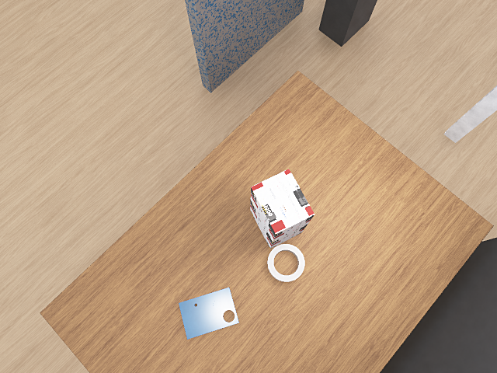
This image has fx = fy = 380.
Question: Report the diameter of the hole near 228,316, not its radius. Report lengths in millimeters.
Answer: 35 millimetres

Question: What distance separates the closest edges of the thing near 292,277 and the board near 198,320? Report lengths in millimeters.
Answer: 129 millimetres

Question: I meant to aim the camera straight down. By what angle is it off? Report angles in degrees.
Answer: 18°

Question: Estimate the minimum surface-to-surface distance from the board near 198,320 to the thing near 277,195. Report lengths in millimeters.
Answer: 169 millimetres

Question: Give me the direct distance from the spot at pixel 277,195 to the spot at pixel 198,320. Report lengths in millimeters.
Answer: 449 millimetres

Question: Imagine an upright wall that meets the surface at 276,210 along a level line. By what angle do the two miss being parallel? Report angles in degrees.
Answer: 90°

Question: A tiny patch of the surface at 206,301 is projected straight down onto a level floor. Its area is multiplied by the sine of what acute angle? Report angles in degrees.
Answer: 90°

